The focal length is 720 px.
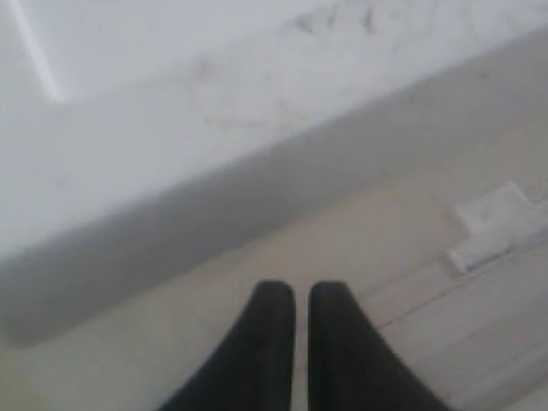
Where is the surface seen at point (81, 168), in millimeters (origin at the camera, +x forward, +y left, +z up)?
(92, 24, 5)

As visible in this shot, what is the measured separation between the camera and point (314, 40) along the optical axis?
10.3 centimetres

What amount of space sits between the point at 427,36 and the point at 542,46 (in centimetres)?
1.8

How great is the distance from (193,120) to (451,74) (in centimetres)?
3.6

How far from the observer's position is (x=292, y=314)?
10.3cm

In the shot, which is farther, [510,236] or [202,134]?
[510,236]

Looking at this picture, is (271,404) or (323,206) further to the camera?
(323,206)

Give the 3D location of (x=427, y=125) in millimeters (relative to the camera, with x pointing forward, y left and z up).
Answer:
(105, -23, 12)

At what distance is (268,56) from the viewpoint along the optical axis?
10.1 centimetres

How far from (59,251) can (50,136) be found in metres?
0.016

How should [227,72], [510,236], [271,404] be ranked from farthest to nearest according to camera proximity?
1. [510,236]
2. [227,72]
3. [271,404]

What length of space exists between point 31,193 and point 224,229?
2.5cm

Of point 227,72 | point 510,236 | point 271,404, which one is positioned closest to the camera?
point 271,404

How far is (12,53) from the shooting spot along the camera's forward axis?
0.106 m

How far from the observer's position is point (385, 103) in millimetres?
98

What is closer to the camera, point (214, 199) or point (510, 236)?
point (214, 199)

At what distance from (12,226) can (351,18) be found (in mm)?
54

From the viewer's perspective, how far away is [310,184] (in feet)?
0.336

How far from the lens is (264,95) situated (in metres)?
0.097

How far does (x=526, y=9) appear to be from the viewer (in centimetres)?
10.3

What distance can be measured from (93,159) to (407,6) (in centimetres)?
5.0

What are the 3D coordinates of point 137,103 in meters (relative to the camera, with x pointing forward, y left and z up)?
(0.098, 0.018, 0.014)

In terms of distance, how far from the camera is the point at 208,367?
8.7 cm
